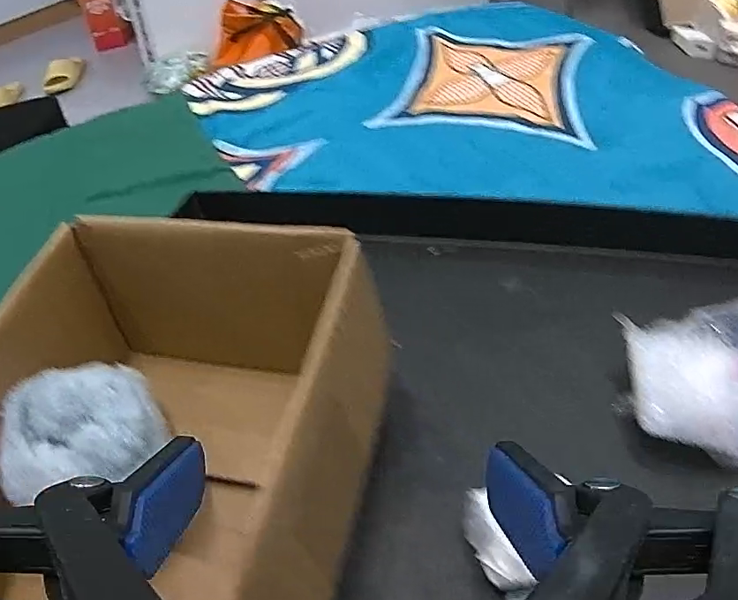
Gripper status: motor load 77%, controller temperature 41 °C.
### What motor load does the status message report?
The reported motor load is 77%.

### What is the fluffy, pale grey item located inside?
The fluffy, pale grey item is inside an open cardboard box.

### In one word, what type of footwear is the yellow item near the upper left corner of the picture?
Slipper

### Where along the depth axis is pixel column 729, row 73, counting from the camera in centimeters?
61.0

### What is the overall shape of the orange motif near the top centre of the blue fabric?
A four-pointed diamond shape

